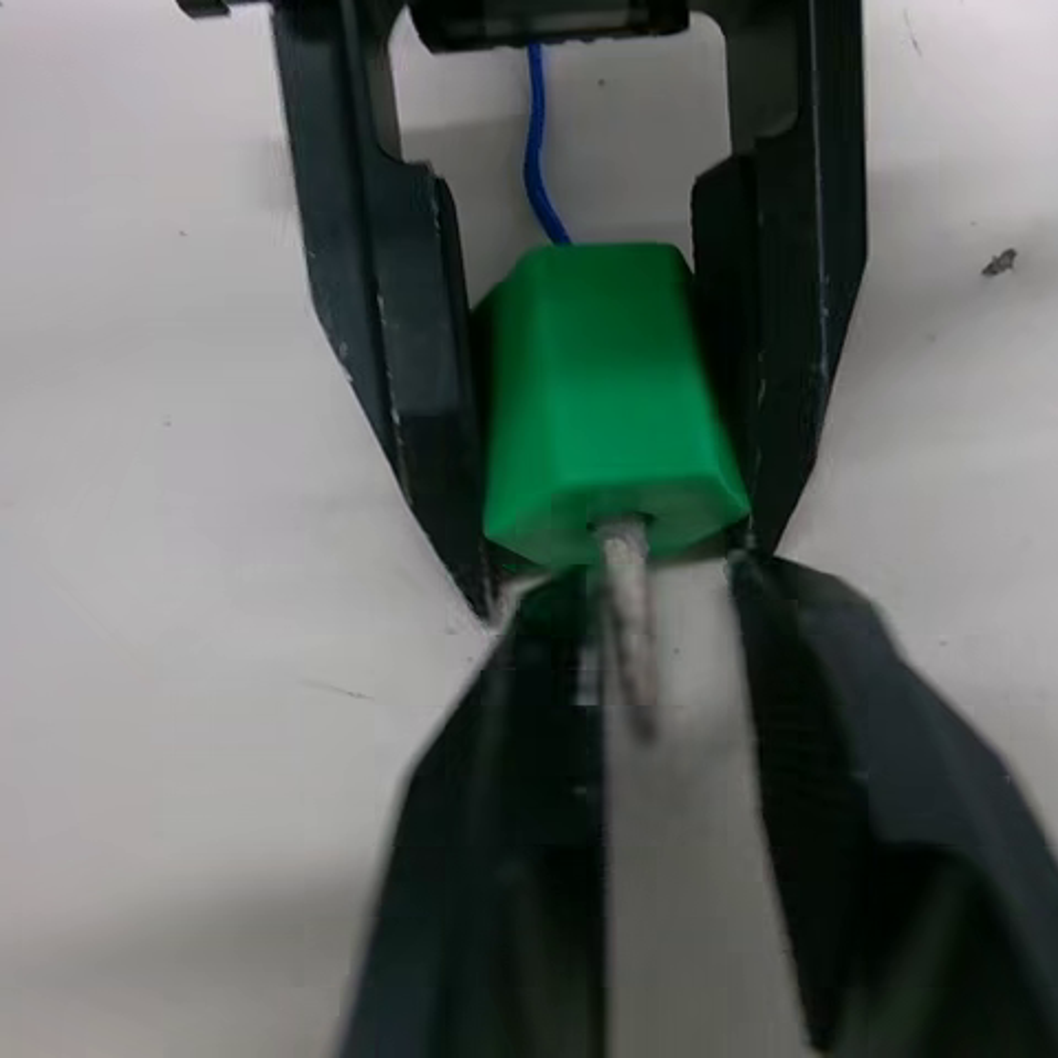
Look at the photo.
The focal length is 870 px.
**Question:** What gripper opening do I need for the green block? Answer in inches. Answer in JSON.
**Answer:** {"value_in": 1.0}

